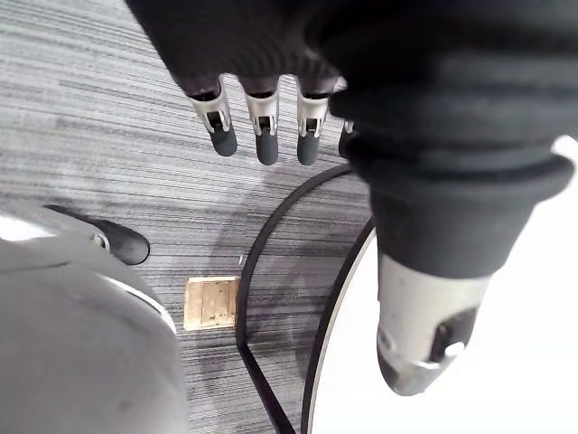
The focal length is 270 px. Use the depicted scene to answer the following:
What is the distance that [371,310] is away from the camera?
1.004 ft

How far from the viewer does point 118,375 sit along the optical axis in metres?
0.12

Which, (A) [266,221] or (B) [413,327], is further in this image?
(A) [266,221]

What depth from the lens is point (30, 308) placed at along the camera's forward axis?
4.52 inches

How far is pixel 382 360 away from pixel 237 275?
520 mm

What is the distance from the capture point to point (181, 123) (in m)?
0.53

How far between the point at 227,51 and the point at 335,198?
581 millimetres

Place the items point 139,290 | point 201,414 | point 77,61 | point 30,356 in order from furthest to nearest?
1. point 201,414
2. point 77,61
3. point 139,290
4. point 30,356

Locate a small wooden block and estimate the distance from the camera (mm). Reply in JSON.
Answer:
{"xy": [211, 303], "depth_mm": 563}

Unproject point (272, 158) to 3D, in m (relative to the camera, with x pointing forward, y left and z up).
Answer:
(0.192, 0.017, 0.047)

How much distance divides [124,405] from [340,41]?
5.96 inches

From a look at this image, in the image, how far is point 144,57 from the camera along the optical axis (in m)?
0.51

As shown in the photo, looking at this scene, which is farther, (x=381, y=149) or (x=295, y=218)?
(x=295, y=218)

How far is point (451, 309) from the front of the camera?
6.8 cm

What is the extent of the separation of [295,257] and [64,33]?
0.59 metres

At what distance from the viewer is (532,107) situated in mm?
45

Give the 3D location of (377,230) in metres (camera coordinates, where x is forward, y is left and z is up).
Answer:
(0.074, -0.022, -0.001)

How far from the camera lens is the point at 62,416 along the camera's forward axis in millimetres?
95
